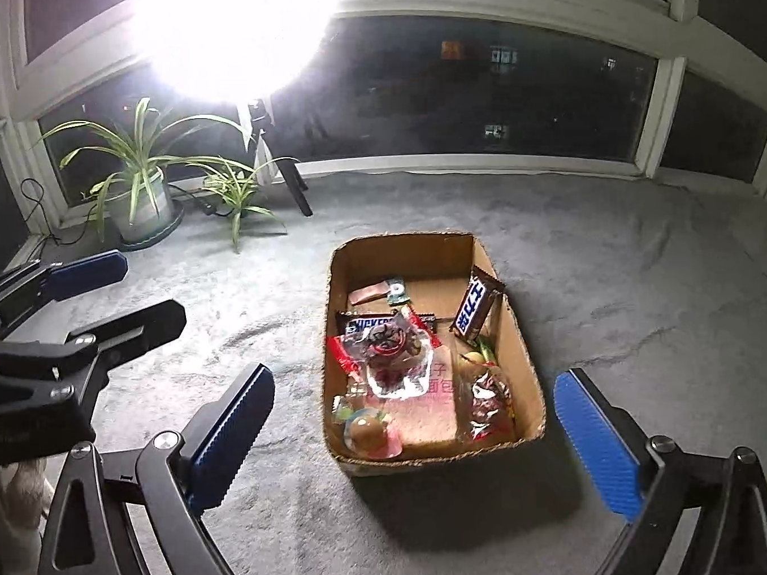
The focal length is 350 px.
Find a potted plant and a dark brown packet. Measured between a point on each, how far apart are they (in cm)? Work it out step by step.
Potted plant: pixel (144, 169), depth ≈ 43.7 cm
Dark brown packet: pixel (483, 289), depth ≈ 34.3 cm
Difference across the image ≈ 55.1 cm
Depth difference = 43.7 - 34.3 = 9.4 cm
Distance = sqrt(difference across the image^2 + depth difference^2) = sqrt(55.1^2 + 9.4^2) = 55.9 cm
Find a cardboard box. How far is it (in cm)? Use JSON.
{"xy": [436, 263], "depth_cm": 43.5}
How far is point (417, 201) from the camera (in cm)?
58.7
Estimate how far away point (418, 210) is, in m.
0.567
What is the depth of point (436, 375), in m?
0.297
